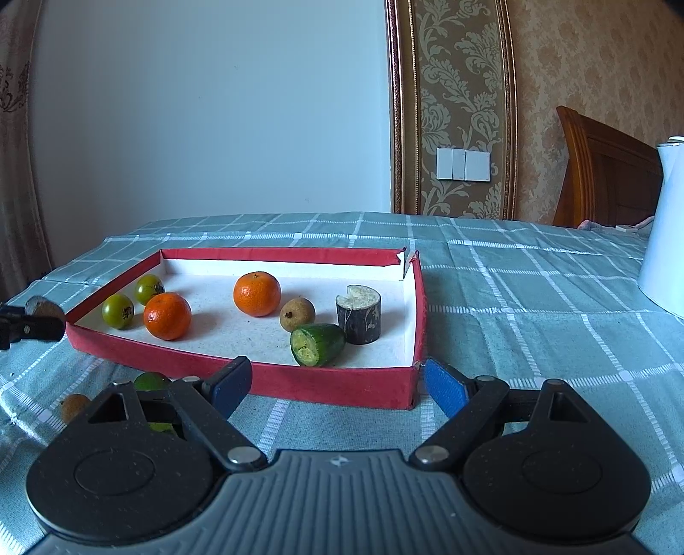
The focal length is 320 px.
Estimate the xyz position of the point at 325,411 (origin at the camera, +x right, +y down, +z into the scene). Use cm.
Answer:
(-0.8, 7.8, 18.6)

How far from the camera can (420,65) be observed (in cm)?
68.8

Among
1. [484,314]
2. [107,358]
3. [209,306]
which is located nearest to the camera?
[107,358]

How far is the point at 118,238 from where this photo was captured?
1.892ft

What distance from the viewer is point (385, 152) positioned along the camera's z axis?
864 mm

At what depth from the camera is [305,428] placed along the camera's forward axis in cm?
17.4

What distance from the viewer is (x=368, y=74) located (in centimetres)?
75.8

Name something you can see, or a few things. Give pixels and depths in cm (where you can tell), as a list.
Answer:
- teal checked tablecloth (534, 299): 30.0 cm
- red tray (265, 380): 18.5 cm
- small brown fruit (297, 314): 25.2 cm
- small brownish fruit (73, 405)
- dark sugarcane stub (359, 314): 23.4 cm

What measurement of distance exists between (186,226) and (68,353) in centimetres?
47.1

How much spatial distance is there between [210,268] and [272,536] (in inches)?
14.64

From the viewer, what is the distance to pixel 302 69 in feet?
2.42

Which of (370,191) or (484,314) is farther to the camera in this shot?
(370,191)

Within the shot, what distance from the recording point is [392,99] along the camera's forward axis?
2.352 feet

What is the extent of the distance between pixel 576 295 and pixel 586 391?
6.83 inches

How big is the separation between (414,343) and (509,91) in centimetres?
92.5

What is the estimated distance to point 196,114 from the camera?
0.76 metres

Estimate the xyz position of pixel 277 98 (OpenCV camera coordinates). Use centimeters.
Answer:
(-16.9, -51.7, 76.8)

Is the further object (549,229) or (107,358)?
(549,229)
